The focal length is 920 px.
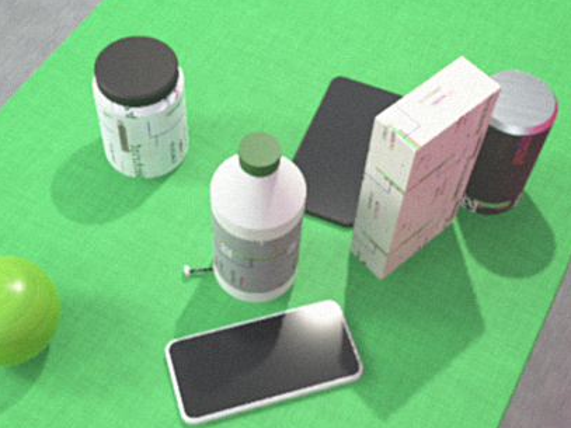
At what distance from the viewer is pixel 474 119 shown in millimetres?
660

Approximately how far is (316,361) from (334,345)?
0.02m

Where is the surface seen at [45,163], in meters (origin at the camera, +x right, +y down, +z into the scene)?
(-0.214, -0.045, 0.817)

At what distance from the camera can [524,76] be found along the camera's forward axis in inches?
28.92

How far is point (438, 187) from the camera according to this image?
2.318ft

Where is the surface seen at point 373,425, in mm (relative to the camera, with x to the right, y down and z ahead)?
(66, 159, 701)

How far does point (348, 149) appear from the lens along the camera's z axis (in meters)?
0.83

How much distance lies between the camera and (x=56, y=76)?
87.3cm

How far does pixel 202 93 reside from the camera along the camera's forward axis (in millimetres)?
869

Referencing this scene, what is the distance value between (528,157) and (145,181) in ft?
1.07

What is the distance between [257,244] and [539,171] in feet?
0.99

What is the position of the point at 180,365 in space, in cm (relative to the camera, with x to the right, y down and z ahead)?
(-8.1, 11.6, 71.1)

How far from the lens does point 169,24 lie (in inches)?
36.04

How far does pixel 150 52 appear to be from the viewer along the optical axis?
2.444 feet

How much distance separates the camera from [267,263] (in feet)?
2.30
